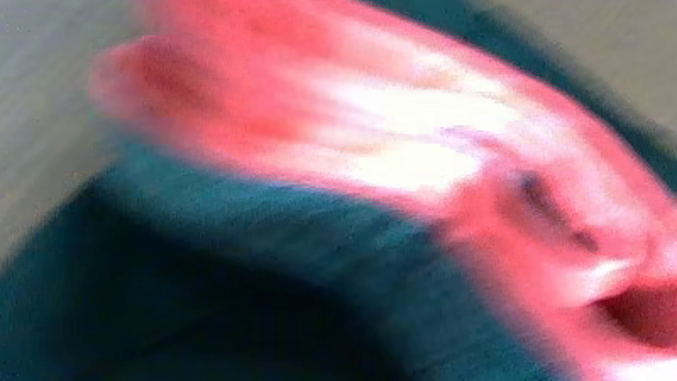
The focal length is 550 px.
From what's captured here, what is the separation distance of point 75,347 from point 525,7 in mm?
218

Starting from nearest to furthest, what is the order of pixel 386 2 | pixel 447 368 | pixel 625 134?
pixel 447 368 → pixel 625 134 → pixel 386 2

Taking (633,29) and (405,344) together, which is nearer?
(405,344)

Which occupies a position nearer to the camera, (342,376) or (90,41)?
(342,376)

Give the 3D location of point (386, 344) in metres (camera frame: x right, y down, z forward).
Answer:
(0.017, 0.054, 0.188)

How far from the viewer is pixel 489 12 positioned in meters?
0.226

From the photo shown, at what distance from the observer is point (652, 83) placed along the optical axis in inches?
8.34

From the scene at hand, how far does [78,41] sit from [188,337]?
0.133m

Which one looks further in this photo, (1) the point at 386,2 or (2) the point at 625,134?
(1) the point at 386,2

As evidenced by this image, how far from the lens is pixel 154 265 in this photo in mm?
205

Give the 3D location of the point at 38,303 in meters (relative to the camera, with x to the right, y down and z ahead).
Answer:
(-0.112, 0.042, 0.206)

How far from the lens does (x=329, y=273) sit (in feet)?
0.632

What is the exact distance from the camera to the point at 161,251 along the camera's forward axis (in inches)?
8.07

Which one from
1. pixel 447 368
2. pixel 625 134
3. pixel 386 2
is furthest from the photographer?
pixel 386 2

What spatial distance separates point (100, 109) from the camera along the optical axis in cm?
22.8

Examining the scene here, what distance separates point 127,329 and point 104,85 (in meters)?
0.099

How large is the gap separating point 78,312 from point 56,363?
0.019 metres

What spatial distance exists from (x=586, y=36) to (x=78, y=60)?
20.7 cm

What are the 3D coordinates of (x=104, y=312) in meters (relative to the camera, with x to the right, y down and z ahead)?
(-0.086, 0.045, 0.203)

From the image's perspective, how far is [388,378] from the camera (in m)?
0.186

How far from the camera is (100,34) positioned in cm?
23.7

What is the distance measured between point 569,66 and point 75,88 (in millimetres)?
199

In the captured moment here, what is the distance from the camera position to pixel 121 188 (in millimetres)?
214
